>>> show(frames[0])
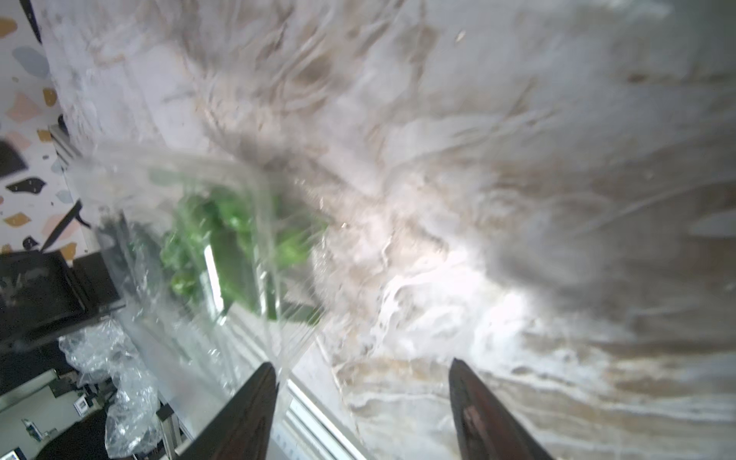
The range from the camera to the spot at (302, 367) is 23 centimetres.
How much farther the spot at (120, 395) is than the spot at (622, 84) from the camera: 48 centimetres.
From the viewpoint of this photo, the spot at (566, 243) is 10 centimetres away.
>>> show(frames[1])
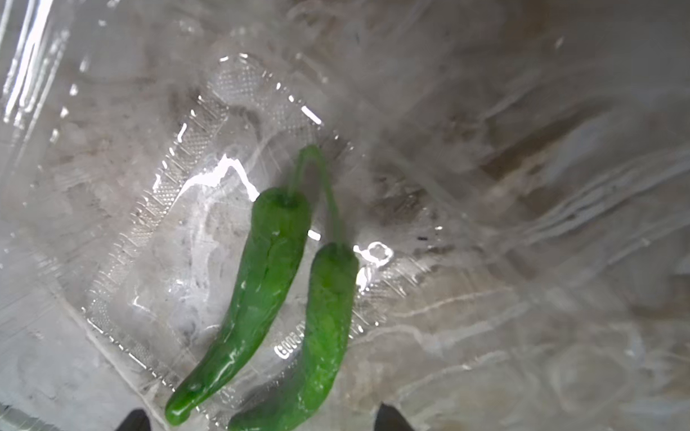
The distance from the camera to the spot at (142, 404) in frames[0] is 56 centimetres.
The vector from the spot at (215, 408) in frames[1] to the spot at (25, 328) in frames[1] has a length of 10 centimetres.
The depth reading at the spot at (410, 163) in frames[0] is 12 centimetres.
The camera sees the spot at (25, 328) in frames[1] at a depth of 16 centimetres.
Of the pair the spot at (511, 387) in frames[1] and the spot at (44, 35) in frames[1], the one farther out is the spot at (511, 387) in frames[1].
